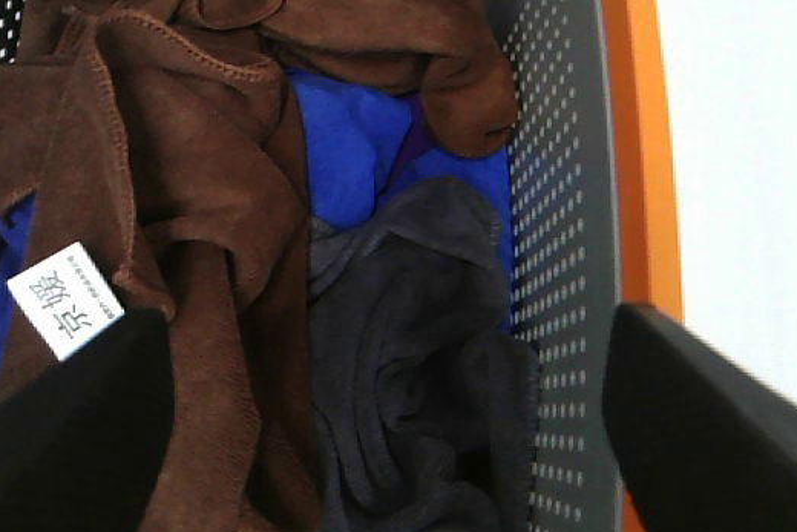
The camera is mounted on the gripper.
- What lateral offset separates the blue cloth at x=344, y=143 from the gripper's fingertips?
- left 1.7 centimeters
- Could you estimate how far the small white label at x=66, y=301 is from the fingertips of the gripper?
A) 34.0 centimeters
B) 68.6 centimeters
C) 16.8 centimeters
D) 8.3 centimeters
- C
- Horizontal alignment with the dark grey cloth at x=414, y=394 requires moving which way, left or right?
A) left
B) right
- B
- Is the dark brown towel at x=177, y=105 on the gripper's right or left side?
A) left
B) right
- A
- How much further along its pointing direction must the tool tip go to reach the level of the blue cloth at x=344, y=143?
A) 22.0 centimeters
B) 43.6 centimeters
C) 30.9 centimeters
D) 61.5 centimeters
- A
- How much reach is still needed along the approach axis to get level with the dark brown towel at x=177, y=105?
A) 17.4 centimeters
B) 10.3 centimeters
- A
